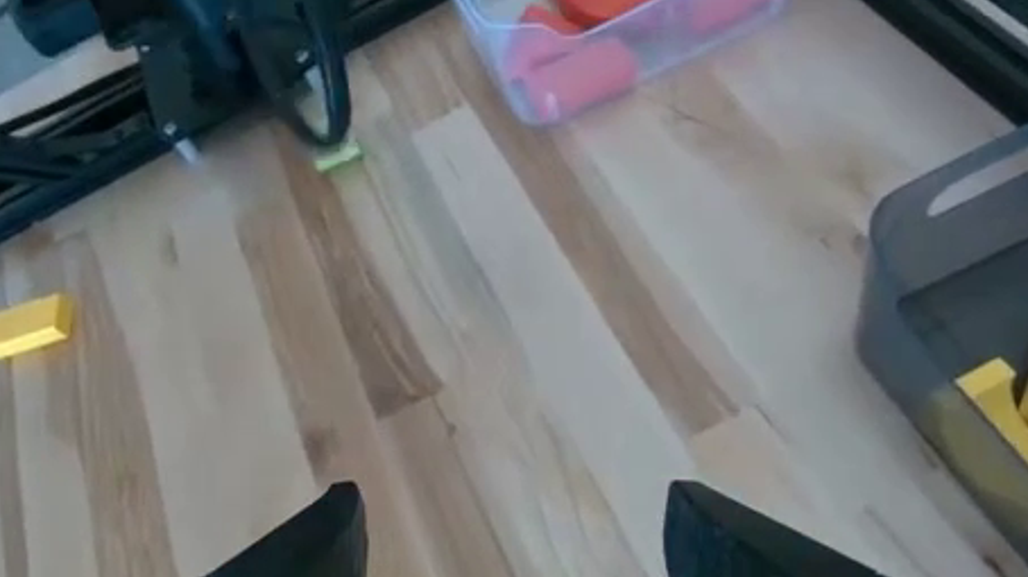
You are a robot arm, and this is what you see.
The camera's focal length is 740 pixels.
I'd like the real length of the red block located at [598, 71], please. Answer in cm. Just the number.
6.4
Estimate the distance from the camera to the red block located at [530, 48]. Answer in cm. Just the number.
41.5
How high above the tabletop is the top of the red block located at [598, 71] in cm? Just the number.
3.5
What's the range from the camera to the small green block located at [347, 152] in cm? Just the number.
49.3
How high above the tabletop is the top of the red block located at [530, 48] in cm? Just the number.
5.9
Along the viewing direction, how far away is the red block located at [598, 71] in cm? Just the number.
43.3
